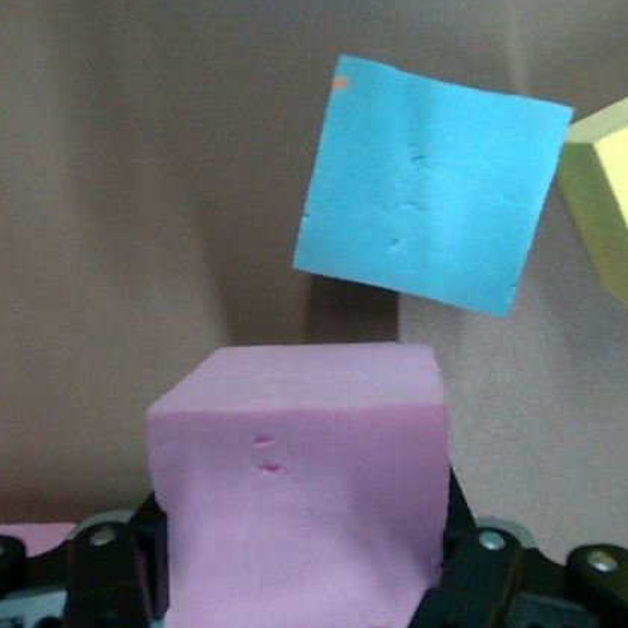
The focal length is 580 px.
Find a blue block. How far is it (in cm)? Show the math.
Location: (434, 170)
Opposite edges: (318, 161), (540, 212)
Apparent size = √((540 − 318)² + (212 − 161)²) = 228 px
Actual size ≈ 6.0 cm
Depth = focal length × actual size / apparent size = 580 × 6.0 / 228 = 15.3 cm
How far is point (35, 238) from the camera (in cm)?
22.8
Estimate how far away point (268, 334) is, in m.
0.229
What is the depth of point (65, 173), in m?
0.220
